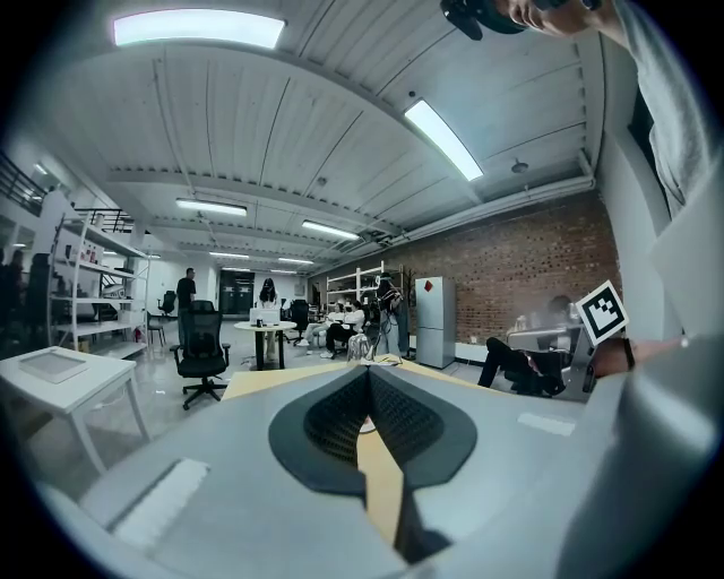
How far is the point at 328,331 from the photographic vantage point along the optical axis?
3115 mm

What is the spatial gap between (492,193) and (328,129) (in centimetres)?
261.7

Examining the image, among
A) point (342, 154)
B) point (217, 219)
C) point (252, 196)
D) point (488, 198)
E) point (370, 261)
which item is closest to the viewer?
point (342, 154)

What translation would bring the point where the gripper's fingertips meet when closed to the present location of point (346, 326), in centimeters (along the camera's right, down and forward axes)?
(-32.9, 70.9, 297.4)

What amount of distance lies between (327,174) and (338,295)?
3.761m

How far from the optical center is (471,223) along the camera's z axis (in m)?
2.630

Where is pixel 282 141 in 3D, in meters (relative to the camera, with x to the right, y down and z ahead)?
(-0.907, -1.589, 1.454)

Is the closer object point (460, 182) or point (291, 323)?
point (460, 182)

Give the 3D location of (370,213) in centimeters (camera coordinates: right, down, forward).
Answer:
(12.3, -140.1, 317.4)

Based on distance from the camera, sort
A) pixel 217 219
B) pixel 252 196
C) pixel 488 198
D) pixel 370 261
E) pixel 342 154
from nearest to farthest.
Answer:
pixel 342 154 → pixel 252 196 → pixel 488 198 → pixel 217 219 → pixel 370 261

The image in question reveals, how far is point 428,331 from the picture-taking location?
2.620 meters

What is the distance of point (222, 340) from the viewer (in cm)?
332.0

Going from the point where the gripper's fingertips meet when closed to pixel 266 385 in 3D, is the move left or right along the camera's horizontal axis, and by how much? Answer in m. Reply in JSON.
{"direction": "left", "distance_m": 0.447}

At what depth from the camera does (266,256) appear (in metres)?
4.859

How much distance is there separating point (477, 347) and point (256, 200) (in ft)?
14.794

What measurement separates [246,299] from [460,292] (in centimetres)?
597.2

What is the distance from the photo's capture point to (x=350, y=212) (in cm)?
303.3

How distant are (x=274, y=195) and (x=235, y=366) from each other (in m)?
2.778

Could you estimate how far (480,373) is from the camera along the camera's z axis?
6.824 feet

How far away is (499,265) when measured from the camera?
225.0 cm

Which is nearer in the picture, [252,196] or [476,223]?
[252,196]

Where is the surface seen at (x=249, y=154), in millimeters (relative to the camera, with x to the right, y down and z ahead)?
(-1378, -1574, 1521)

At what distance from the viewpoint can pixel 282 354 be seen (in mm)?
2487

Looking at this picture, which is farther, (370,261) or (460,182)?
(370,261)

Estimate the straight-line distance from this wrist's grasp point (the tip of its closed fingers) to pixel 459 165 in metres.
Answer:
2.039

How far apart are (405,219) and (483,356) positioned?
2.969 metres

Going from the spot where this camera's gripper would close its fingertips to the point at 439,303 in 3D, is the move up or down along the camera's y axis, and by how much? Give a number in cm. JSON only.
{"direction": "down", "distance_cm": 23.5}
